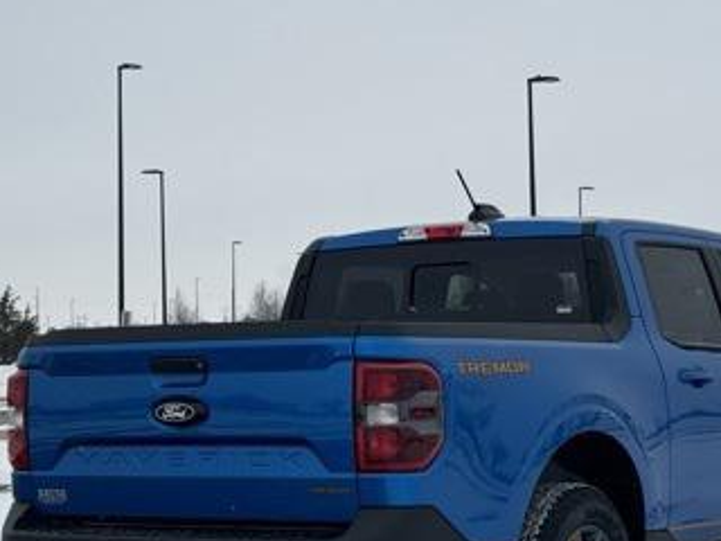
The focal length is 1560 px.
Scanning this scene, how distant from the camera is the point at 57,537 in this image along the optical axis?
19.0 ft

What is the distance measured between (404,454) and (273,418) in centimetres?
49

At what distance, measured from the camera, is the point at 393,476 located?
5144 mm

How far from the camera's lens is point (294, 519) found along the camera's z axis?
210 inches

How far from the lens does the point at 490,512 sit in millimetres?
5386

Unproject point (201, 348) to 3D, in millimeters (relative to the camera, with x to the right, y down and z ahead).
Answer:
(-555, 274, 5534)

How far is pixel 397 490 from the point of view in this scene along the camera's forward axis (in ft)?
16.9

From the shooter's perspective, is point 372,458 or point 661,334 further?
point 661,334

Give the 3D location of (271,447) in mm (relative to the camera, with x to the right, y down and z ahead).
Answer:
(-302, 604, 5352)

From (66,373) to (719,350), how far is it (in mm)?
2869

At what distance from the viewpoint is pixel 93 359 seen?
5.83m

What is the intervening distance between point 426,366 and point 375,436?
0.95ft

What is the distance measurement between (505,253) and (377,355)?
1832 mm

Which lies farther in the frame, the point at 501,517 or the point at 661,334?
the point at 661,334

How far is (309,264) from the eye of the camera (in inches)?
296

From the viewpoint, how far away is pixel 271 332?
17.6ft

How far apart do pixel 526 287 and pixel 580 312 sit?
0.30 metres

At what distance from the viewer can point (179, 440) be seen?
18.3ft

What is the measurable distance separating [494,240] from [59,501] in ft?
7.30

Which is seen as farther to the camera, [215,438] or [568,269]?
[568,269]

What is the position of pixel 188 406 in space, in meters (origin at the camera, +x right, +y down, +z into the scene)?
(-0.60, 0.48, 5.55)
